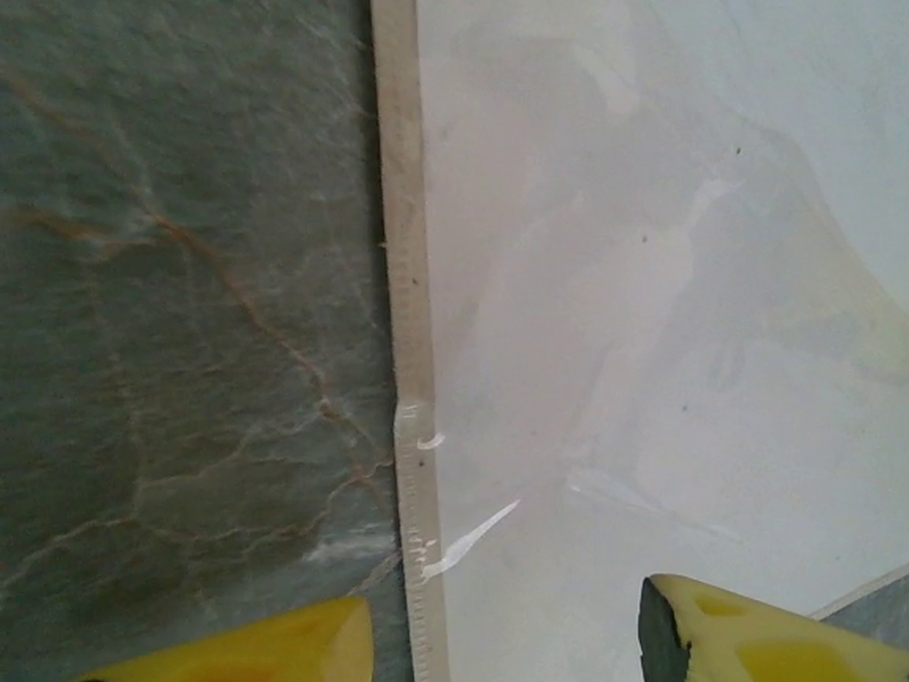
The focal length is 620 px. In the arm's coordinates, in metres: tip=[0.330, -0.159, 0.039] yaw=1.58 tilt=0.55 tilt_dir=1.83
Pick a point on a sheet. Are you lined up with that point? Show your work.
Sheet: at (709, 284)
Where the gripper would land: (434, 529)
Gap right in the image ≈ 0.063 m
Gap up in the image ≈ 0.039 m
Image right, in the arm's axes = (cos(yaw), sin(yaw)) = (cos(1.58), sin(1.58)) = (-0.009, 1.000)
Image up, in the arm's axes = (-sin(yaw), cos(yaw)) = (-1.000, -0.009)
Move = gap right * image right + gap up * image up = 0.063 * (-0.009, 1.000) + 0.039 * (-1.000, -0.009) = (-0.040, 0.063) m
Goal = tip + move = (0.330, -0.159) + (-0.040, 0.063) = (0.290, -0.096) m
Length of the move = sqrt((-0.040)^2 + 0.063^2) = 0.075 m
Lined up (within 0.02 m)? 0.075 >= 0.02, so no
